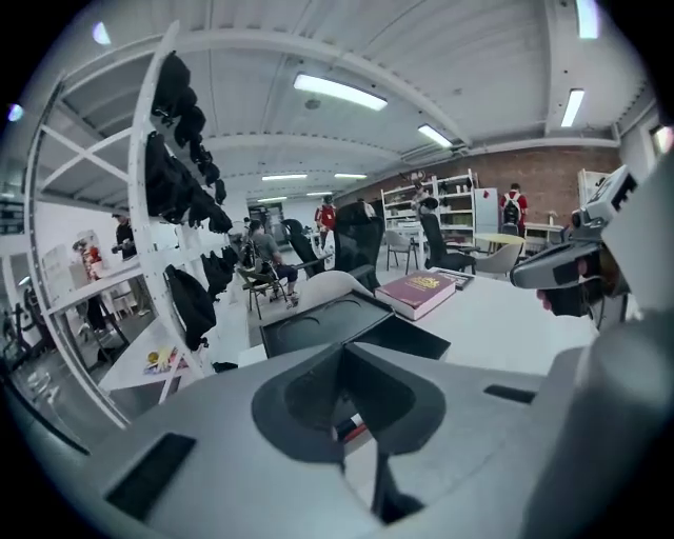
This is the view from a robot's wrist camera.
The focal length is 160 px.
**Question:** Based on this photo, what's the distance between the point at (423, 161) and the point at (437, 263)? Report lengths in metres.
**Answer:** My estimate is 3.95 m.

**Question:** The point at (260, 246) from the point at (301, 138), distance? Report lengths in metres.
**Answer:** Roughly 2.40 m in a straight line.

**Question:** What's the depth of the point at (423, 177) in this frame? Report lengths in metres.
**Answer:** 3.91 m, roughly.

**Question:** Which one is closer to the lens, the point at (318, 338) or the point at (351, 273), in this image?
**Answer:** The point at (318, 338), it seems.

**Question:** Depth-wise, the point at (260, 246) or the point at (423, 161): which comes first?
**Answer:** I'd say the point at (260, 246).

